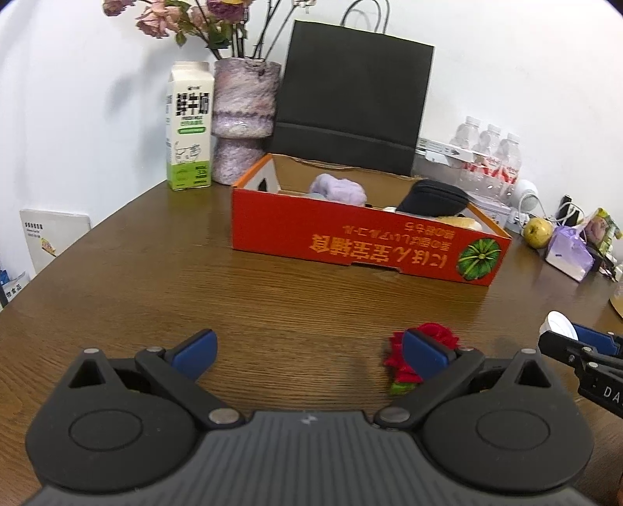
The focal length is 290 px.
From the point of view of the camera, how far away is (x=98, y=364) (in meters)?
0.070

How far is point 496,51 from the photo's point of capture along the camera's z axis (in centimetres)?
44.3

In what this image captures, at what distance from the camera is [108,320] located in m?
0.191

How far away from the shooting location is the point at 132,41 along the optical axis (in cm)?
44.9

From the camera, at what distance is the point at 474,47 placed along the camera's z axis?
0.449 meters

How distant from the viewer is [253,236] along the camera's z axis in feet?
0.998

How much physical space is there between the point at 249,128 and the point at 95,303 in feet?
1.243

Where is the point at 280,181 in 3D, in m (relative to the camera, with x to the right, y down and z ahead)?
(-0.053, -0.137, 0.496)

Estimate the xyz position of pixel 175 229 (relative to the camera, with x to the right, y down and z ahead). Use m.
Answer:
(-0.173, -0.038, 0.341)

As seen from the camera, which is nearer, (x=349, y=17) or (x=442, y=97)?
(x=349, y=17)

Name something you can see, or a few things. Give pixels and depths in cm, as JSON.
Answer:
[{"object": "milk carton", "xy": [190, 126], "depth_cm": 42.7}]

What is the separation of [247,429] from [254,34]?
667 millimetres

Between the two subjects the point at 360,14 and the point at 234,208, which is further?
the point at 360,14

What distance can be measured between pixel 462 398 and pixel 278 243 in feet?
0.856

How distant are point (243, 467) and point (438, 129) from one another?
68.1cm

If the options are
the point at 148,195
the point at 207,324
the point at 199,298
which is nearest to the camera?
the point at 207,324

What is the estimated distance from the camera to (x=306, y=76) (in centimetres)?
42.6

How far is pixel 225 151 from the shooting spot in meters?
0.495
